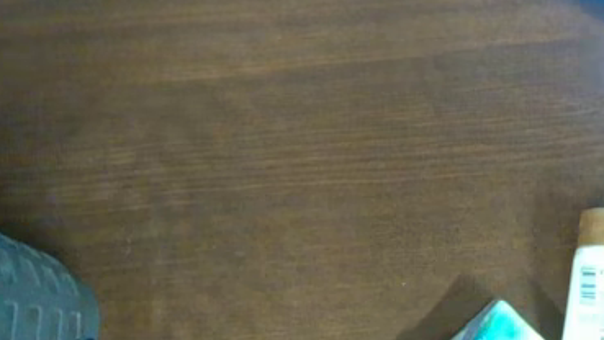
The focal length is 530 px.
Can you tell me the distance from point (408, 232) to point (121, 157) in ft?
0.783

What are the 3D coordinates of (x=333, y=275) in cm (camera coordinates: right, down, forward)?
(2.4, 7.7, 39.0)

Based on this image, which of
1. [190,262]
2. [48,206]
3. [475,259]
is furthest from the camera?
[48,206]

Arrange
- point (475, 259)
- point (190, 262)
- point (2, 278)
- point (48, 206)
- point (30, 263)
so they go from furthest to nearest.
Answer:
1. point (48, 206)
2. point (190, 262)
3. point (475, 259)
4. point (30, 263)
5. point (2, 278)

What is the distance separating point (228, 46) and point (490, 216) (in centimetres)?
25.9

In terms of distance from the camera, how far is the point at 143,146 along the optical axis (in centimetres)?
45.2

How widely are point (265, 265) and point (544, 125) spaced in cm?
23.9

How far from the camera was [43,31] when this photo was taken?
0.506m

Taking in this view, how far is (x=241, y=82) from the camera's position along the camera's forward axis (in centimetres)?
45.3

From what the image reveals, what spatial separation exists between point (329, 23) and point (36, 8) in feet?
0.885

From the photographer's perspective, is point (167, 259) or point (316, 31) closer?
point (167, 259)

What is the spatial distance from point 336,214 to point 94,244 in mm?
190

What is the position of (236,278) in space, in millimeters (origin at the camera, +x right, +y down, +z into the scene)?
(-47, 81, 403)

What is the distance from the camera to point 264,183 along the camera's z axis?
0.422 m

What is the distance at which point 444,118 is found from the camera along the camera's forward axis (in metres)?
0.410

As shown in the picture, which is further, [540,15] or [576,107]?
[540,15]

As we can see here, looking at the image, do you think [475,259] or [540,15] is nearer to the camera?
[475,259]

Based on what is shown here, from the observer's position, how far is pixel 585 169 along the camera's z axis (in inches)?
14.82

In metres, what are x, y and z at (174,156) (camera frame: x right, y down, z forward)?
(-0.101, -0.011, 0.444)

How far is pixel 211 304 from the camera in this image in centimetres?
40.1

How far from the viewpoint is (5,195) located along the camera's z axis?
0.461 metres

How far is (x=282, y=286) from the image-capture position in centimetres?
39.4

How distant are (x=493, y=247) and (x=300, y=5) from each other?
26.1 centimetres
